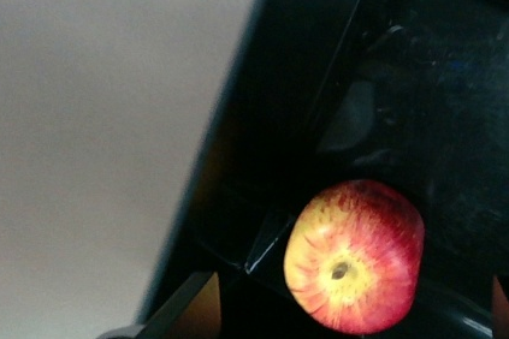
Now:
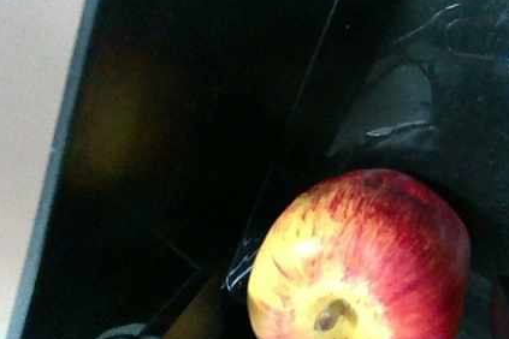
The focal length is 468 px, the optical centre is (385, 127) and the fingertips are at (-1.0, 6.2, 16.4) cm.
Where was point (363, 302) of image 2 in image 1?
[361, 259]
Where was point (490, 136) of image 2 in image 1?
[434, 156]
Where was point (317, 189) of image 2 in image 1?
[326, 193]
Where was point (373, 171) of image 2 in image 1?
[359, 180]
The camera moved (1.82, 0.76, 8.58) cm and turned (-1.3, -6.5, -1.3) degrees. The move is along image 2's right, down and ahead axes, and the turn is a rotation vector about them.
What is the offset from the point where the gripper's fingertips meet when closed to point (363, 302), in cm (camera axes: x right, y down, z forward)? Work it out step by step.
In image 1: (361, 259)
Lens distortion: small
With the camera's turn undone = (361, 259) rotated by (1.3, 6.5, 1.3) degrees = (411, 248)
Shift in y = 248 - 302 = -54 px
Pixels from centre = 248 - 127 = 121 px
Depth = (focal length * move down - pixels from centre * move ahead) / shift = (468 * 0.76 - 121 * 8.58) / (-54) = (355.68 - 1038.18) / (-54) = -682.5 / (-54) = 12.6 cm
Right of the camera = (x - centre x) * depth / focal length = (363 - 385) * 12.6 / 468 = -0.6 cm
Down from the camera = (y - centre y) * depth / focal length = (302 - 127) * 12.6 / 468 = 4.7 cm
Offset = (right, down, depth) - fingertips = (-0.6, 4.7, 12.6) - (-1.0, 6.2, 16.4) = (0.4, -1.5, -3.8) cm
If I closed now, would that point be between the fingertips? maybe
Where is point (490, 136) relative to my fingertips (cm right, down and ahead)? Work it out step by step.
In image 1: (434, 156)
Lens distortion: small, but the shift is too small to rely on once the turn is undone
Depth by eye ≈ 17.1 cm
Right of the camera = (x - centre x) * depth / focal length = (490 - 385) * 17.1 / 468 = 3.8 cm
Down from the camera = (y - centre y) * depth / focal length = (136 - 127) * 17.1 / 468 = 0.3 cm
Offset = (right, down, depth) - fingertips = (3.8, 0.3, 17.1) - (-1.0, 6.2, 16.4) = (4.8, -5.9, 0.7) cm
If I closed now, would that point be between the fingertips? no
